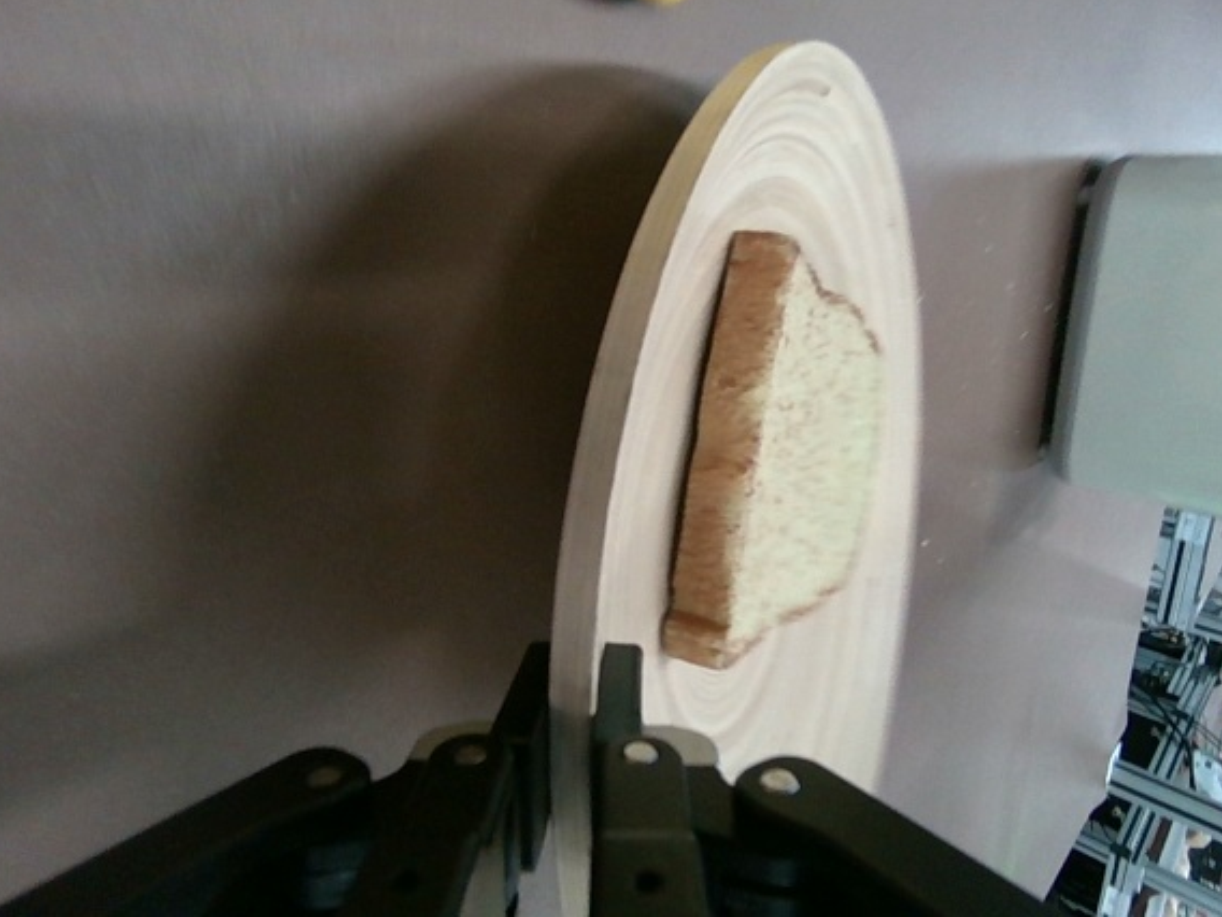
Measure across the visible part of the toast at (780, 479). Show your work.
Real span ≈ 10.6 cm
Endpoints: (751, 648), (815, 277)
Span in the image = √((815 - 751)² + (648 - 277)²) = 376 px
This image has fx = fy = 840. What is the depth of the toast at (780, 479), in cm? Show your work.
Distance from the camera = focal length · real span / span in the image = 840 · 10.6 / 376 = 23.7 cm
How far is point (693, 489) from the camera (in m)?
0.225
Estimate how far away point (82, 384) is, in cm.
15.4
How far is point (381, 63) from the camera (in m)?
0.185
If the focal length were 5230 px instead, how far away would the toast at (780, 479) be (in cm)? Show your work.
Distance from the camera = focal length · real span / span in the image = 5230 · 10.6 / 376 = 147.4 cm
